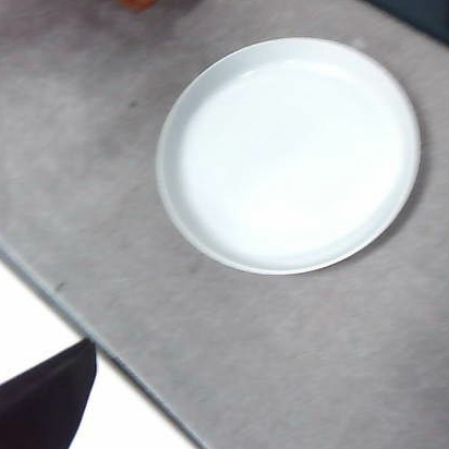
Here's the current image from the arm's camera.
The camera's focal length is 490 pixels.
### Verify: width of the plate at (288, 149) > 12 cm?
yes

### From this vantage point, how far off is the plate at (288, 149)? (in cm) Answer in a sentence.
That's 36.4 cm.

